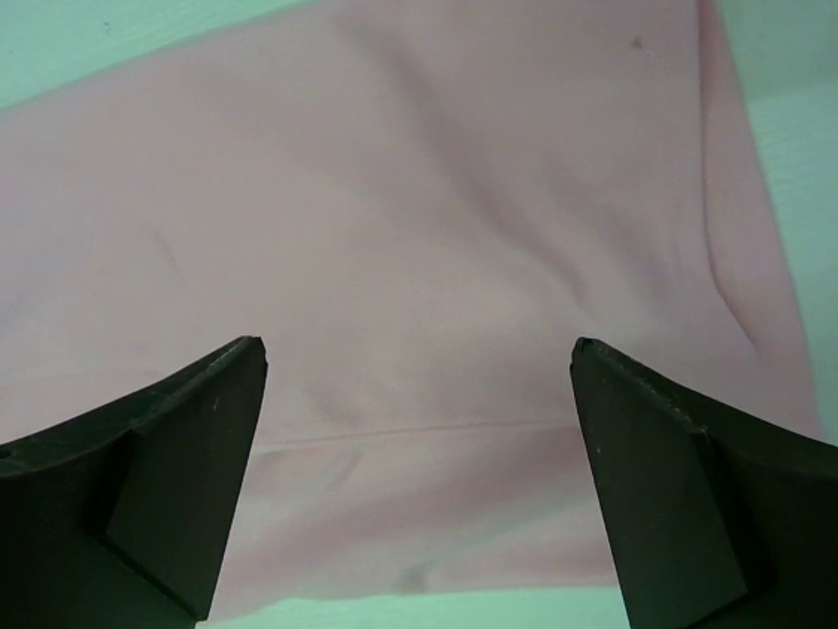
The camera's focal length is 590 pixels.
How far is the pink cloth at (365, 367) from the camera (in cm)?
24.7
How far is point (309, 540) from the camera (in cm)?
25.2
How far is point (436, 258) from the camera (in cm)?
23.6
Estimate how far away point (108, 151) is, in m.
0.27
